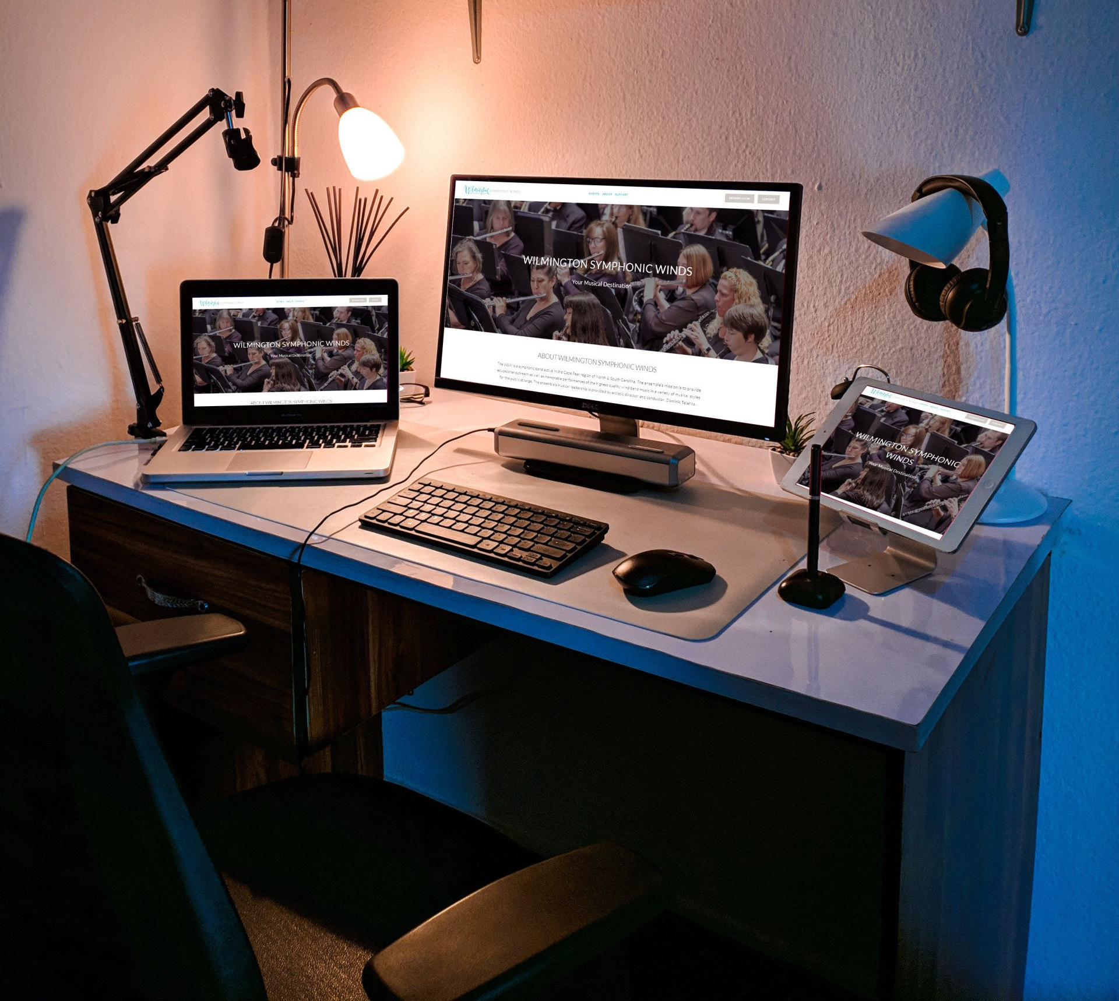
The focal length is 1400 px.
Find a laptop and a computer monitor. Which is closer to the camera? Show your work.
Laptop: pixel (285, 381), depth ≈ 210.7 cm
Computer monitor: pixel (643, 325), depth ≈ 191.2 cm
Compare the depths: 191.2 < 210.7
Closer: computer monitor
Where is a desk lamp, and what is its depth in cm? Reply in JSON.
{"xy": [964, 291], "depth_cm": 173.8}
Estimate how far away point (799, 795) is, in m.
2.144
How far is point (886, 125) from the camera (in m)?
1.942
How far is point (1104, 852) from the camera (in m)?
1.982
